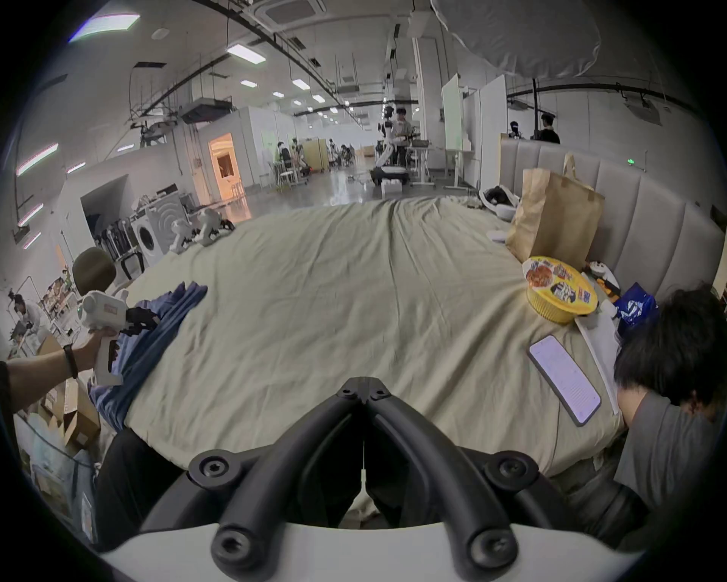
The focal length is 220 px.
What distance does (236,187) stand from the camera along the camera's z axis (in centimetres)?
582.7

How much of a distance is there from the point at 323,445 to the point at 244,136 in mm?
7893

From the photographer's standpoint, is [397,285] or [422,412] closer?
[422,412]

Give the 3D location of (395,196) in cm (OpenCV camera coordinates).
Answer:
(48.6, -145.6, 309.7)

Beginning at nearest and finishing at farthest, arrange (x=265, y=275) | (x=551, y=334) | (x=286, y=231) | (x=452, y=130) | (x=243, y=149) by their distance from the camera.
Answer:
(x=551, y=334)
(x=265, y=275)
(x=286, y=231)
(x=452, y=130)
(x=243, y=149)

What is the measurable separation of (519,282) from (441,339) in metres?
0.28

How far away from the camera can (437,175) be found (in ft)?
14.40

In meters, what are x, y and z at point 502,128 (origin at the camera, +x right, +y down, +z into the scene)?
(1.695, -1.988, 1.767)

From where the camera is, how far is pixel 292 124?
18.366ft

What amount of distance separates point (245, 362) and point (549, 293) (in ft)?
1.94

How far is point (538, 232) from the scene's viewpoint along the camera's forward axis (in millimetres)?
404

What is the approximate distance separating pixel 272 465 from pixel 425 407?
0.26 metres

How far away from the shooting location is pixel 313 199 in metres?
3.71

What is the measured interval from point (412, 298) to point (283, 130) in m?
7.86

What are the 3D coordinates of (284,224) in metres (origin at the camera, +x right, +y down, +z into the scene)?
(-0.374, -0.317, 0.942)

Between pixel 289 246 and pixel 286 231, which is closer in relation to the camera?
pixel 289 246

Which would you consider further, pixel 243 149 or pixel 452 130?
pixel 243 149

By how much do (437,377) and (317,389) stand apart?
0.583ft

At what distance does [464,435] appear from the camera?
0.21 m

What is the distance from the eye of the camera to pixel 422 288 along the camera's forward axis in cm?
45.6

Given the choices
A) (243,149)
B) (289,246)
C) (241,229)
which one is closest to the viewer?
(289,246)

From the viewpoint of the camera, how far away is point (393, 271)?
51.6cm

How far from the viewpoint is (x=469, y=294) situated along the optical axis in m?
0.42
